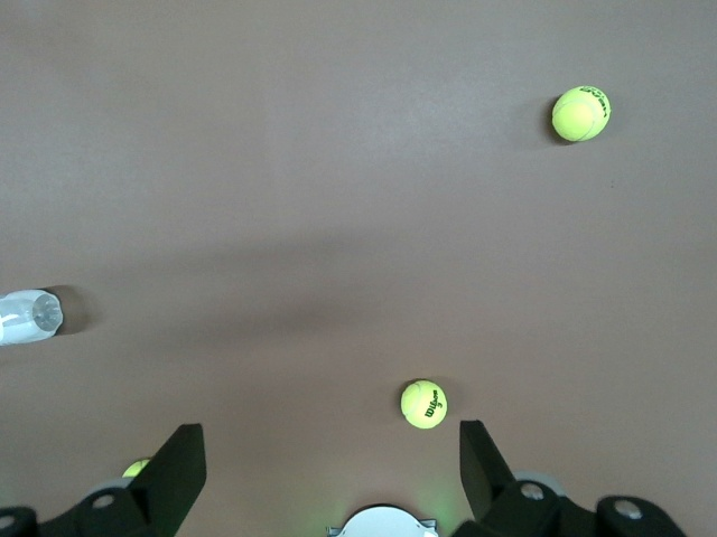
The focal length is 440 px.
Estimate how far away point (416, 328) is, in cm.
65.7
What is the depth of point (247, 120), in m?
0.589
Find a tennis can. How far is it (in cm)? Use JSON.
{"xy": [28, 317], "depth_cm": 58.7}
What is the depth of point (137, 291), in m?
0.649
